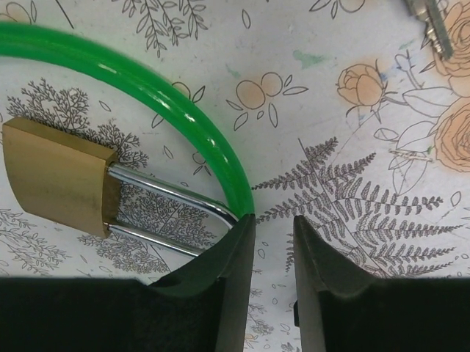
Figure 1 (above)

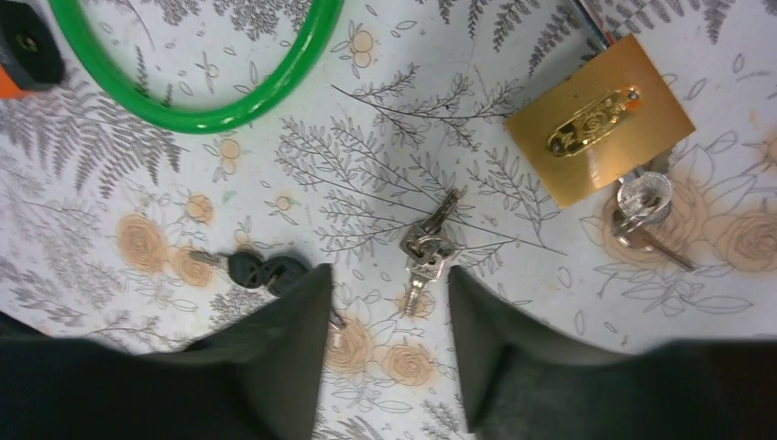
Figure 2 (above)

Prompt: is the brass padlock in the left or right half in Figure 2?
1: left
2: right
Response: 2

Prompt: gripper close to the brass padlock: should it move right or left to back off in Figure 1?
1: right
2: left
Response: 1

